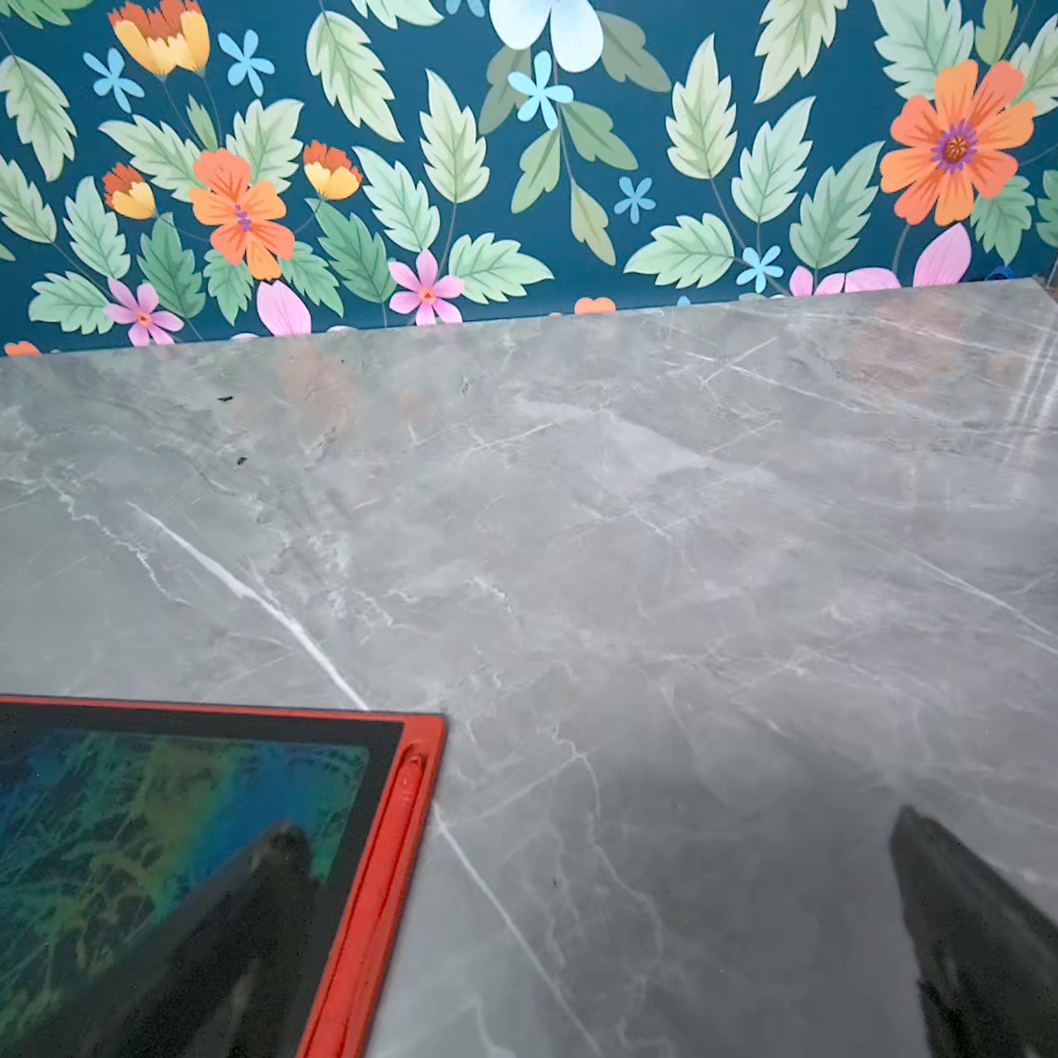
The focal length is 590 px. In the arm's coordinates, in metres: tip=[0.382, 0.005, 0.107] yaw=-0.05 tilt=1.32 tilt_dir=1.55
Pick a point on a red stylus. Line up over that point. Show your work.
Red stylus: at (409, 807)
Where the gripper would land: (607, 1022)
Gap right in the image: about -0.065 m
Gap up in the image: about 0.055 m
Image right, in the arm's axes = (cos(yaw), sin(yaw)) = (cos(-0.05), sin(-0.05)) = (0.999, -0.050)
Image up, in the arm's axes = (-sin(yaw), cos(yaw)) = (0.050, 0.999)
Move = gap right * image right + gap up * image up = -0.065 * (0.999, -0.050) + 0.055 * (0.050, 0.999) = (-0.062, 0.058) m
Target = tip + move = (0.382, 0.005) + (-0.062, 0.058) = (0.320, 0.063) m
Length of the move = sqrt((-0.062)^2 + 0.058^2) = 0.085 m
Lined up before moving (within 0.02 m)? 0.085 >= 0.02, so no
